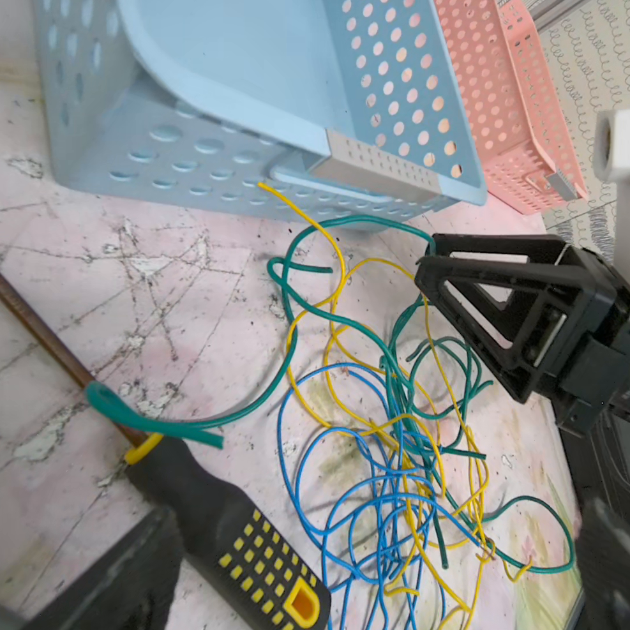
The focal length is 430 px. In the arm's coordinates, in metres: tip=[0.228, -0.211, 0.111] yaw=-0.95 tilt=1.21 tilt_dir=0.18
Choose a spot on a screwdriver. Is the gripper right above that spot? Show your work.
Screwdriver: at (231, 539)
Where the gripper would land: (200, 542)
Error right in the picture ≈ 0.011 m
Error up in the picture ≈ 0.001 m
Picture right, in the arm's axes = (cos(yaw), sin(yaw)) = (cos(-0.95), sin(-0.95)) = (0.582, -0.813)
Picture up, in the arm's axes = (-sin(yaw), cos(yaw)) = (0.813, 0.582)
Move = error right × picture right + error up × picture up = 0.011 × (0.582, -0.813) + 0.001 × (0.813, 0.582) = (0.007, -0.008) m
Goal = tip + move = (0.228, -0.211) + (0.007, -0.008) = (0.235, -0.219) m
Length of the move = √(0.007² + (-0.008)²) = 0.011 m
Lined up (within 0.02 m)? 0.011 < 0.02, so yes
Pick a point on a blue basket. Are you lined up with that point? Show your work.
Blue basket: at (172, 161)
Where the gripper would land: (200, 542)
Error right in the picture ≈ -0.047 m
Error up in the picture ≈ 0.112 m
Picture right, in the arm's axes = (cos(yaw), sin(yaw)) = (cos(-0.95), sin(-0.95)) = (0.582, -0.813)
Picture up, in the arm's axes = (-sin(yaw), cos(yaw)) = (0.813, 0.582)
Move = error right × picture right + error up × picture up = -0.047 × (0.582, -0.813) + 0.112 × (0.813, 0.582) = (0.064, 0.103) m
Goal = tip + move = (0.228, -0.211) + (0.064, 0.103) = (0.292, -0.108) m
Length of the move = √(0.064² + 0.103²) = 0.121 m
Lined up (within 0.02 m)? 0.121 ≥ 0.02, so no
